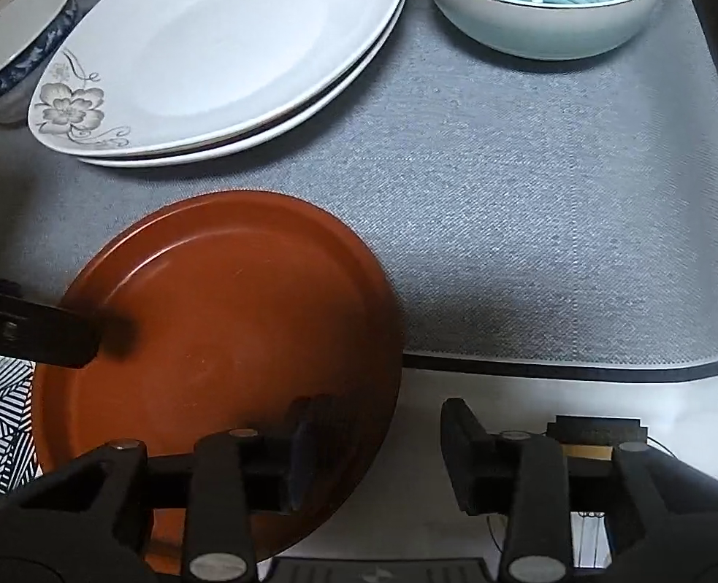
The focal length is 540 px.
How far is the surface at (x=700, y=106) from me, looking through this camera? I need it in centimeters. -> Roughly 19.6 cm from the viewpoint.
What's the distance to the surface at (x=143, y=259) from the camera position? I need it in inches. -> I'd say 8.6 in.
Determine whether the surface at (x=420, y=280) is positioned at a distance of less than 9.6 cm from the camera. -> no
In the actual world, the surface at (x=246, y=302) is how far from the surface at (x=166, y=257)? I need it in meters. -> Estimated: 0.056 m.
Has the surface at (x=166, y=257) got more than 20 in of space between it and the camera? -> no
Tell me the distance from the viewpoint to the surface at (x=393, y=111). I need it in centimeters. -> Its depth is about 23.7 cm.
